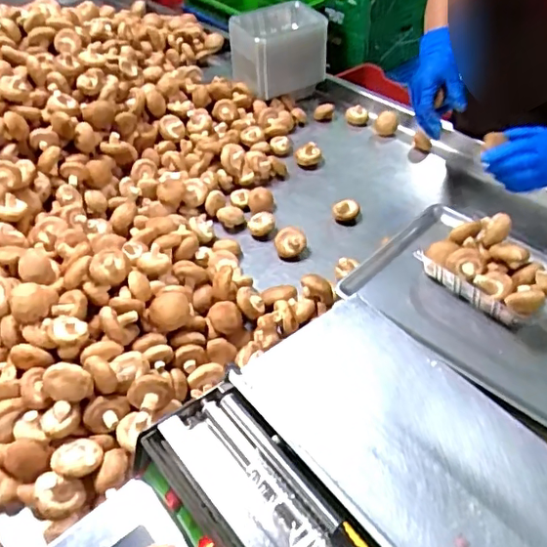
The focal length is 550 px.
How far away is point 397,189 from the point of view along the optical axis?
3.173 feet

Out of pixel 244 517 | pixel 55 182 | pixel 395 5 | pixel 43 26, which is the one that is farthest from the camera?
pixel 395 5

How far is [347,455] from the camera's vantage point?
0.48 m

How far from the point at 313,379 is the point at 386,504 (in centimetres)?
13.1

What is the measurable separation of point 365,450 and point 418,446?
0.05 meters

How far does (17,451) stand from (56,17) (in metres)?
0.81

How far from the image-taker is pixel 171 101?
1.09 meters

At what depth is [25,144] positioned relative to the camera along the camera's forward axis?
0.91 m

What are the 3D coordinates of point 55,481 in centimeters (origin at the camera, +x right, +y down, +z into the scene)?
(-23.2, 22.0, 58.6)

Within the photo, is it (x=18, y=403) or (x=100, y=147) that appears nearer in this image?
(x=18, y=403)

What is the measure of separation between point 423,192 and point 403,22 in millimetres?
1522

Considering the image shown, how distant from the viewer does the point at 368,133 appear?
43.59 inches

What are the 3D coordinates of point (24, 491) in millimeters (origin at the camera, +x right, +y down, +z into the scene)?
(-272, 239, 604)

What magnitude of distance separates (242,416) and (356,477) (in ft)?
0.39

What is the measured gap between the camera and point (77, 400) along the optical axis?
63.1 cm

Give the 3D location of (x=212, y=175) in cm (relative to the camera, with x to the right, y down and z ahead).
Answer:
(-11.1, -17.9, 100.6)

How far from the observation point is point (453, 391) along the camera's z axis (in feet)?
1.72

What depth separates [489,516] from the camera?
1.444 ft

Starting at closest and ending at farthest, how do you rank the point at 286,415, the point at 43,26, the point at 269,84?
the point at 286,415 < the point at 43,26 < the point at 269,84

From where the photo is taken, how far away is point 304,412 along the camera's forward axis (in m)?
0.51

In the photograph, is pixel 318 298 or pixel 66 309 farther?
pixel 318 298

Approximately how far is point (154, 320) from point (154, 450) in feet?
0.77

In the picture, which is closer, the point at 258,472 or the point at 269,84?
the point at 258,472
